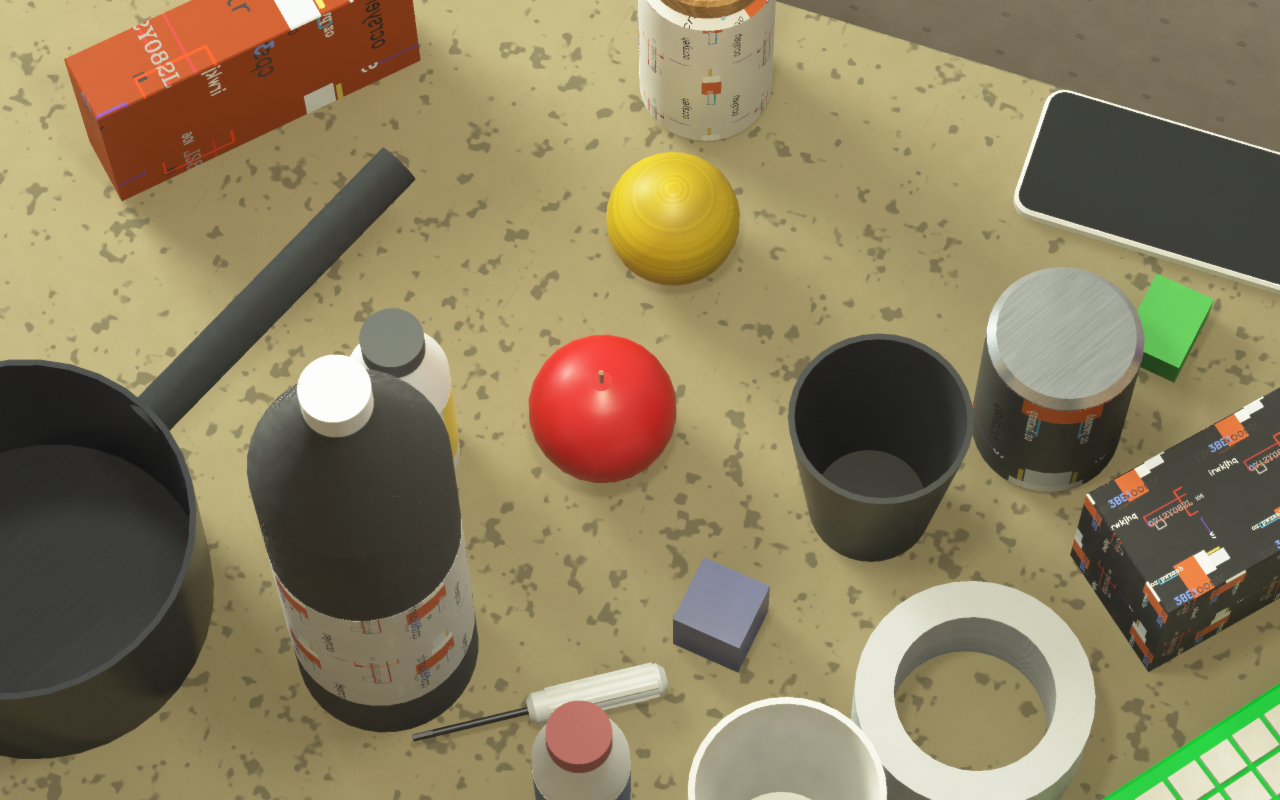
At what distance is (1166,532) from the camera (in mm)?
1743

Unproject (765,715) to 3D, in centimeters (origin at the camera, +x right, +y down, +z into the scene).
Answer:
(5.7, 14.4, 170.5)

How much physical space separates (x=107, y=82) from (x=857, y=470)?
41.5cm

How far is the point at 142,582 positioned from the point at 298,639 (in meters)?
0.132

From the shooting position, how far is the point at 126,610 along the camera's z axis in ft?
5.951

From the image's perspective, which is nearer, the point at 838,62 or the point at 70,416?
the point at 70,416

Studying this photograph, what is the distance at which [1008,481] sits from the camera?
72.31 inches

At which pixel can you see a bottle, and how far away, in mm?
(581, 756), 1663 mm

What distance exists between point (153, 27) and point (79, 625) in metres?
0.297

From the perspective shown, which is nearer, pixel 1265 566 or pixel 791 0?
pixel 1265 566

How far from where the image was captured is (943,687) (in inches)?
70.83

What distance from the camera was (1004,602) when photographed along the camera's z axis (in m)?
1.765

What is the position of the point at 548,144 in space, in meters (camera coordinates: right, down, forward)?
(-0.047, -0.131, 1.918)

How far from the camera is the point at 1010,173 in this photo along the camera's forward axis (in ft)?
6.263

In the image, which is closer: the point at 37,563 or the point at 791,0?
the point at 37,563

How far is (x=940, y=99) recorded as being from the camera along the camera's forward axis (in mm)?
1926

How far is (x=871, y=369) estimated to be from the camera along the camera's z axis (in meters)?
1.777

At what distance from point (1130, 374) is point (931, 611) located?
0.477 feet

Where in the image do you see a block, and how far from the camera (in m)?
[1171, 325], 1.854 m
